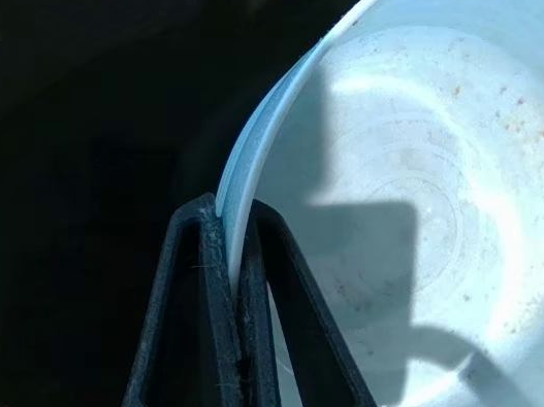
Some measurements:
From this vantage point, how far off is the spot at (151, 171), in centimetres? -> Estimated at 17.1 cm.
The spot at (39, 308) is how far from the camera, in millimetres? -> Maybe 164 mm.
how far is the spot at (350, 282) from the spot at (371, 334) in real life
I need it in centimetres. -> Somewhere around 1.5 cm.
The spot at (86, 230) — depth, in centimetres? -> 16.7 cm from the camera.
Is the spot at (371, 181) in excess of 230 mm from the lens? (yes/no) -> no
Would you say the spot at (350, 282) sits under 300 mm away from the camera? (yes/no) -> yes
